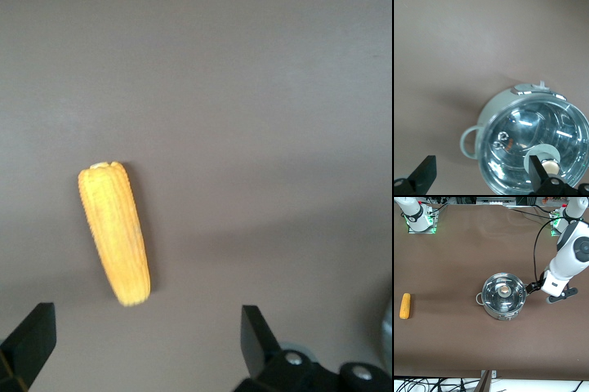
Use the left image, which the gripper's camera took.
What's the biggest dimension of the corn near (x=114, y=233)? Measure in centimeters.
16.0cm
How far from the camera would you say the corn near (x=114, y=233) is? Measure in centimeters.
31.9cm
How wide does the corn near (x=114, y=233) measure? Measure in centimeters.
5.1cm
